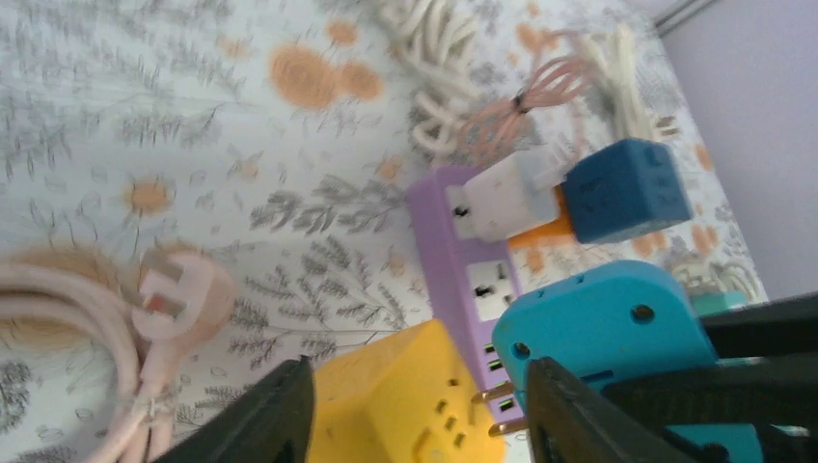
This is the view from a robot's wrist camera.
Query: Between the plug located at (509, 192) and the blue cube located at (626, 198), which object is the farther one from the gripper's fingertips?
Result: blue cube
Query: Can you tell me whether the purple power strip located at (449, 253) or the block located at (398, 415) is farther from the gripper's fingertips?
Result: purple power strip
